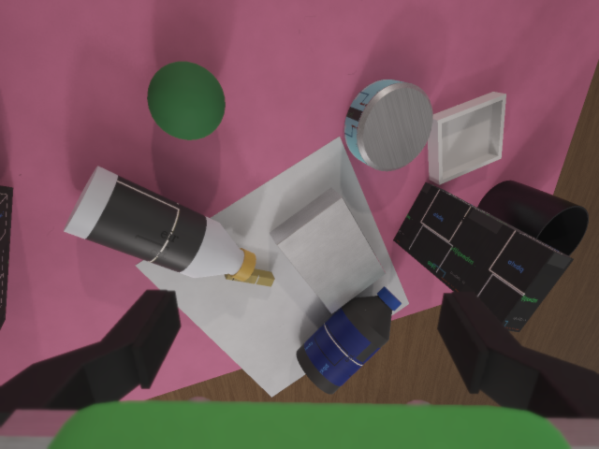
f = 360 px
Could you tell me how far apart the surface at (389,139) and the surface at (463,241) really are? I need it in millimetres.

130 mm

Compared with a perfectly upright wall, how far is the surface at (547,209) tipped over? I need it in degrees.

0°

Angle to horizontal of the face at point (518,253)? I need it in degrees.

90°

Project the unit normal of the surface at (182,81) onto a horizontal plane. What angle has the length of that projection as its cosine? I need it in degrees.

52°

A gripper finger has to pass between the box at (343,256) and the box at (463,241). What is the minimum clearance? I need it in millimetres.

34 mm

